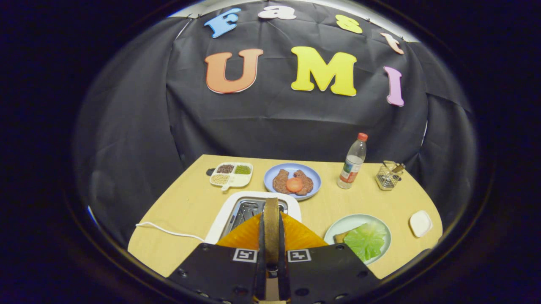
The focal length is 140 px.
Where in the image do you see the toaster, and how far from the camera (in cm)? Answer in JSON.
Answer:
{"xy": [236, 211], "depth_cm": 18.6}

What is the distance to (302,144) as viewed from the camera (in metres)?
0.74

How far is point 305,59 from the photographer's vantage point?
20.67 inches

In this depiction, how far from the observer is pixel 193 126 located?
68.9 cm

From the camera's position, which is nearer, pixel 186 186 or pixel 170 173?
pixel 186 186

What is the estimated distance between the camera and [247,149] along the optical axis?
76.5 cm

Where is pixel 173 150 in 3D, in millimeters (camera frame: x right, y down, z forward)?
(-625, -29, 675)

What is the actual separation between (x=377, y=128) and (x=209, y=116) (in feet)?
3.30

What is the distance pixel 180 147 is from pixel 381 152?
4.417 feet

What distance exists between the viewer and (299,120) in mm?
686

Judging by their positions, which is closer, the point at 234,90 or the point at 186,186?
the point at 186,186

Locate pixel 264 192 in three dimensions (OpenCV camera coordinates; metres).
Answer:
(-0.017, 0.074, 0.223)

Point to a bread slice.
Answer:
(271, 219)

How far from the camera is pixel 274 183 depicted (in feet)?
1.55

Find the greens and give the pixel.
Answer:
(366,240)

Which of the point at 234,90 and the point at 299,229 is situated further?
the point at 234,90

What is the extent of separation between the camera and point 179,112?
627mm

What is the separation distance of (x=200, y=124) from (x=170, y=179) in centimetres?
44.4

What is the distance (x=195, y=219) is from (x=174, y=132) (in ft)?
2.11

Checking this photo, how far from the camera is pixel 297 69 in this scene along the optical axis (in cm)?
56.4

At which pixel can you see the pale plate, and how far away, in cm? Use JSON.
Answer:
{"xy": [338, 226], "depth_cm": 28.2}
